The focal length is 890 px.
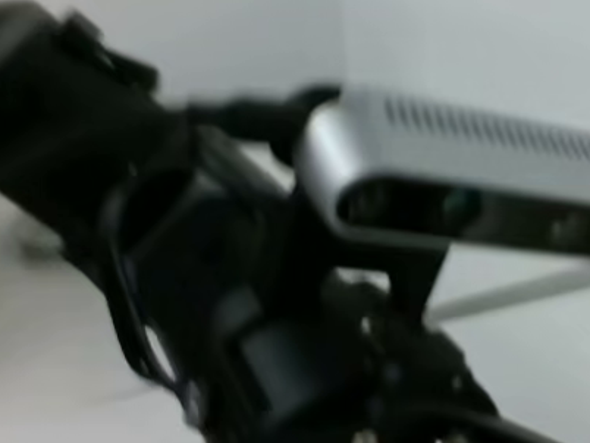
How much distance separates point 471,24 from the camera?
1.016 m

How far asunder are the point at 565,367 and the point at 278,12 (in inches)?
33.95

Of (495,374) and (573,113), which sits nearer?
(495,374)

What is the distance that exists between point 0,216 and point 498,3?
609 mm

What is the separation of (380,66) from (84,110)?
107.3 centimetres

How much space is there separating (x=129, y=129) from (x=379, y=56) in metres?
1.082

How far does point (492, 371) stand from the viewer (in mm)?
658

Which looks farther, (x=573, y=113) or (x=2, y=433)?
(x=573, y=113)

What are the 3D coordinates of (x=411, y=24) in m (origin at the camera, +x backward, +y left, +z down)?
(-1.178, -0.153, -0.257)

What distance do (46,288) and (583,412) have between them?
1.704 feet

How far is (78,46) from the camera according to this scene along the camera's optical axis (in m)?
0.295

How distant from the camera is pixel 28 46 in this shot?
0.929ft

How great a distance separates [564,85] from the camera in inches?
33.78

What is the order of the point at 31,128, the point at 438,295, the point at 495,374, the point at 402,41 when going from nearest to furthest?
the point at 31,128, the point at 495,374, the point at 438,295, the point at 402,41

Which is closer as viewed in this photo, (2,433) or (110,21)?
(2,433)

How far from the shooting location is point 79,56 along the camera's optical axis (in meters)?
0.295

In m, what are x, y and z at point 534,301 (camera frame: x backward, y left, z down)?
(-0.780, -0.213, 0.071)

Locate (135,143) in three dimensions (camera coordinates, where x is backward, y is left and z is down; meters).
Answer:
(-0.274, 0.048, -0.023)

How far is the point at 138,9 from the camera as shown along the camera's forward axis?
1.307 m

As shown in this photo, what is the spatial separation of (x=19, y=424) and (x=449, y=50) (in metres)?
0.676

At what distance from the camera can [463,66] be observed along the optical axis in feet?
3.482

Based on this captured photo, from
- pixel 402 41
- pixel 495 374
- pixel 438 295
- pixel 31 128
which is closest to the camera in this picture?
pixel 31 128

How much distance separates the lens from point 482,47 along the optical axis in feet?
3.298
